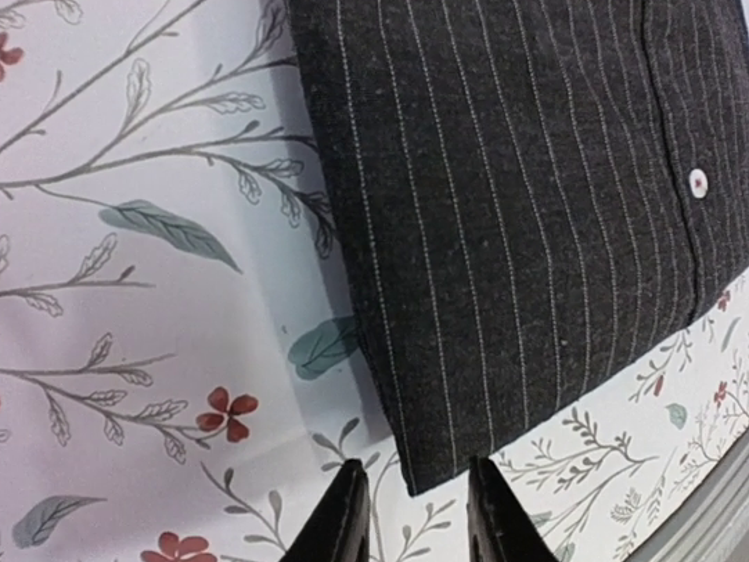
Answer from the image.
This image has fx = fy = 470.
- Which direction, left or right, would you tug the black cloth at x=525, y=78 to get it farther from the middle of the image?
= right
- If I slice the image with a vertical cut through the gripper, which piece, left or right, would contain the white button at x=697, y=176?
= right
